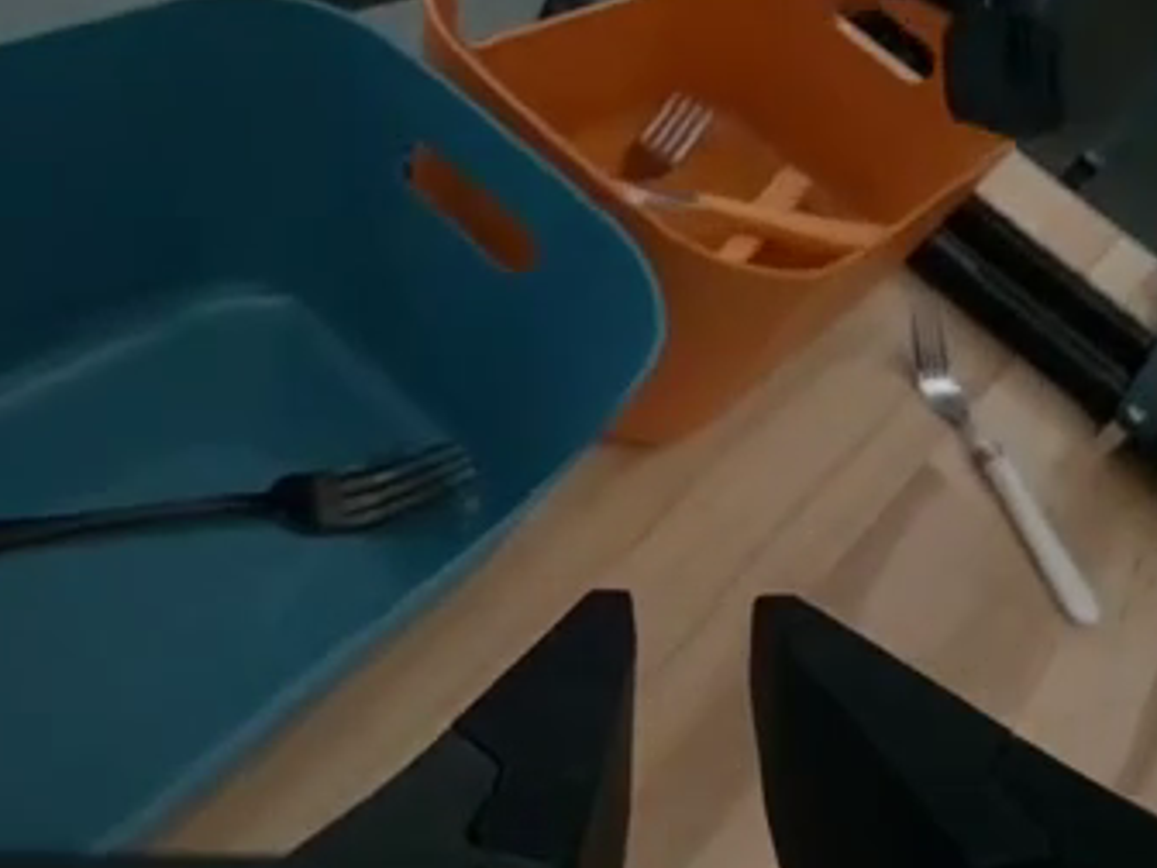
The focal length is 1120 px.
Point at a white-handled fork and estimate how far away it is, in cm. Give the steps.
Location: (941, 394)
Endpoints: (913, 330), (1084, 625)
Apparent size = sqrt((1084 - 913)^2 + (625 - 330)^2) = 341 px
True size ≈ 17.2 cm
Depth = focal length * true size / apparent size = 1120 * 17.2 / 341 = 56.5 cm
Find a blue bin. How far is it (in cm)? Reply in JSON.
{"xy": [46, 277], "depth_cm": 35.6}
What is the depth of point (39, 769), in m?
0.30
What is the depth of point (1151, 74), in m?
2.77
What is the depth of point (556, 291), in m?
0.36
